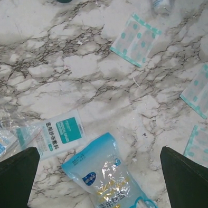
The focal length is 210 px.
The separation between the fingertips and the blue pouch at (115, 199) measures eighteen centimetres.
